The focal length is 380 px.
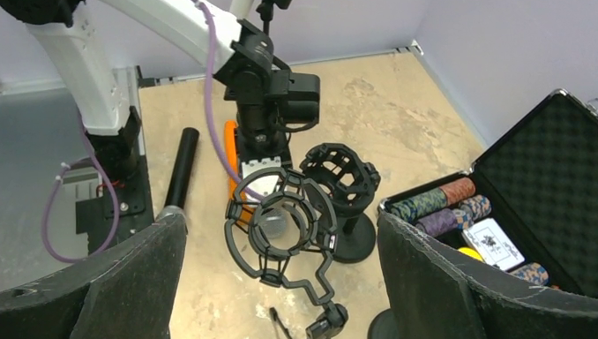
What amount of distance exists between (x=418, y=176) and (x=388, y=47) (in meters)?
0.456

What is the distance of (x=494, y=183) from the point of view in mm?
743

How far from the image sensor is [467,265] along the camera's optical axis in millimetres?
95

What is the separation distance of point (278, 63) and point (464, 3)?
56.7 cm

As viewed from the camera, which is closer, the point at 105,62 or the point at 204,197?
the point at 105,62

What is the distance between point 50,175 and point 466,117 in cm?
89.2

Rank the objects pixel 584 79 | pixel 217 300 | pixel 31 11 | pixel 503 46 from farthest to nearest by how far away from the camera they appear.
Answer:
pixel 503 46
pixel 584 79
pixel 217 300
pixel 31 11

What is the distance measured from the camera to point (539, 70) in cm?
74.5

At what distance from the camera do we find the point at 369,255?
67.4cm

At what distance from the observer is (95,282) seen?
0.261 feet

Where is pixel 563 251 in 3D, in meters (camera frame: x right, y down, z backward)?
(0.446, 0.138, -0.657)

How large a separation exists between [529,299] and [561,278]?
72.0 cm

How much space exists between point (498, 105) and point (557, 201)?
265 mm

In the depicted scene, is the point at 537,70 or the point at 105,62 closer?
the point at 105,62

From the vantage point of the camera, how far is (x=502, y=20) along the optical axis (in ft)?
2.636

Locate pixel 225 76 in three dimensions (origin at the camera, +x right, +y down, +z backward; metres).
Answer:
(-0.092, -0.115, -0.474)

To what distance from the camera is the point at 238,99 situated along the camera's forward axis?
0.499 m

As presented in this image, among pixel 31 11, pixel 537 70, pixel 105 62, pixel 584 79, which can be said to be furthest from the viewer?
pixel 537 70

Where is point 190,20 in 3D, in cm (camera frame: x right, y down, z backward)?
(-12.2, -16.7, -42.6)

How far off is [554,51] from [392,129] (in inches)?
12.70

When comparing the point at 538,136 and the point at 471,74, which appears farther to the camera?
the point at 471,74

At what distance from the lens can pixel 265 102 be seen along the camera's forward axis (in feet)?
1.700

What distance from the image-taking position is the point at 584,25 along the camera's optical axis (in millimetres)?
660
